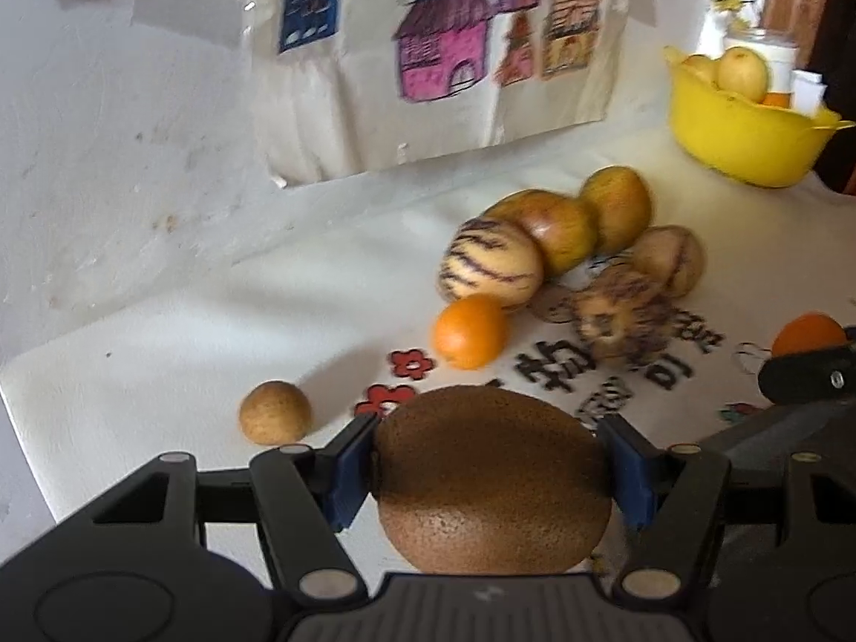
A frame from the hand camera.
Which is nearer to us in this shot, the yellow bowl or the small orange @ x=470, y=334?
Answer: The small orange
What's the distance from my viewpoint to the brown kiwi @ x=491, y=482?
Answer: 0.115 m
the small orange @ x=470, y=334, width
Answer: 0.037 m
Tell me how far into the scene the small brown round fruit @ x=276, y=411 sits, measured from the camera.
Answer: 0.196 m
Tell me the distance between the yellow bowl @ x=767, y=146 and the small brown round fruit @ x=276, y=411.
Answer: 0.487 m
